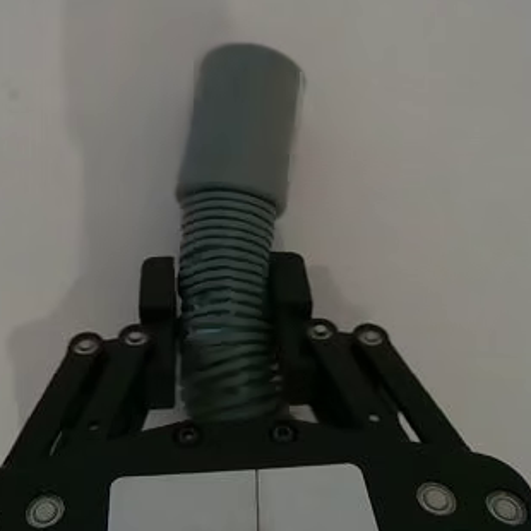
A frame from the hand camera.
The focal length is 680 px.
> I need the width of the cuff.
~1.0in
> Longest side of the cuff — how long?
~1.5in
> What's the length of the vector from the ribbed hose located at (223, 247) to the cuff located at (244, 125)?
~1.2in
